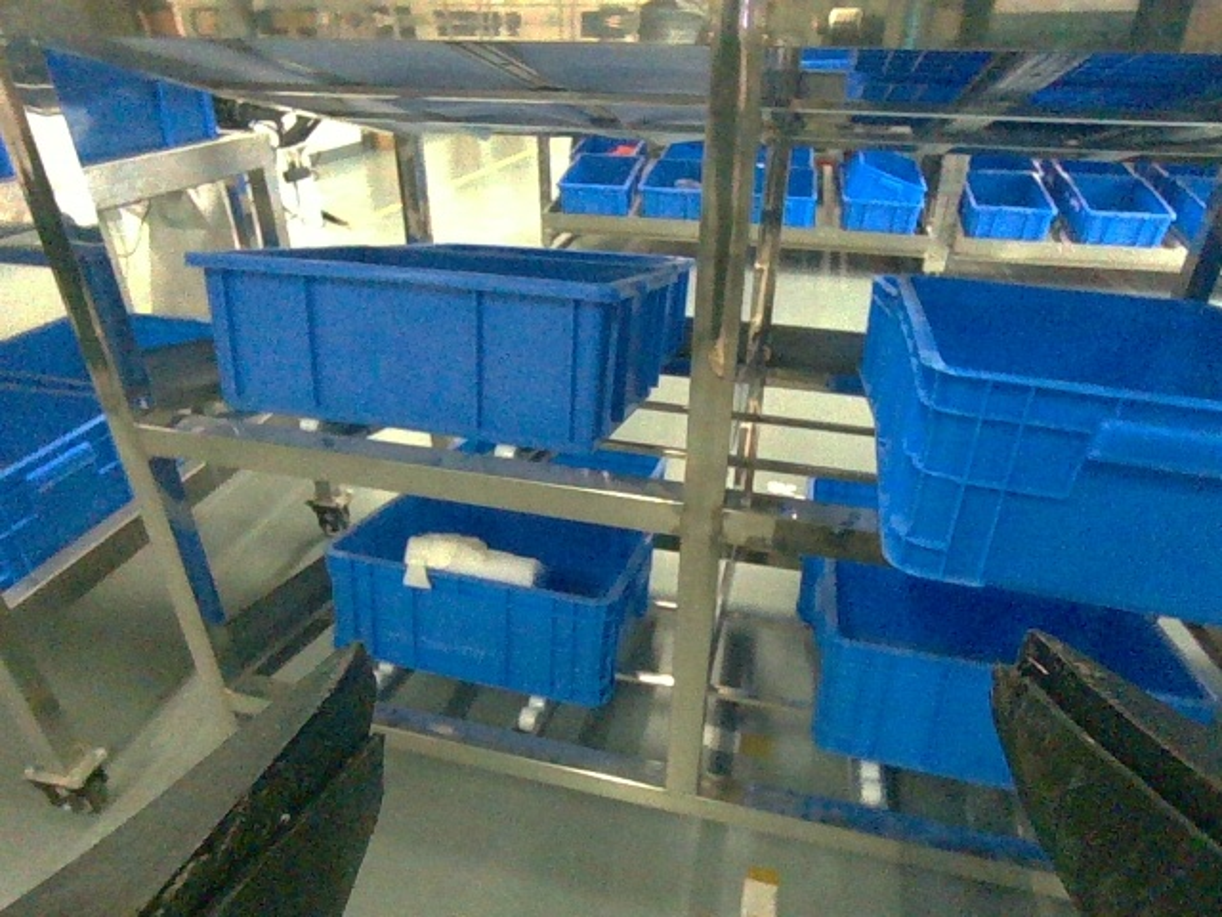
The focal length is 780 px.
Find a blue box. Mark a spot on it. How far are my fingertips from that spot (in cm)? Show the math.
Where the fingertips would meet: at (696, 655), depth ≈ 10.0 cm
Blue box: at (545, 640), depth ≈ 101.6 cm
Ahead = object depth - fingertip depth = 101.6 - 10.0 = 91.6 cm
Right of the fingertips ≈ -11.9 cm
Down from the fingertips ≈ 18.8 cm
Total distance = √(ahead² + right² + down²) = √(91.6² + (-11.9)² + 18.8²) = 94.3 cm
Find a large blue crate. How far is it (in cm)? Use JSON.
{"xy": [1051, 419], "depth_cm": 50.4}
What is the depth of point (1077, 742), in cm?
8.6
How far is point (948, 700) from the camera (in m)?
0.910
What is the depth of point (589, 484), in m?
0.751
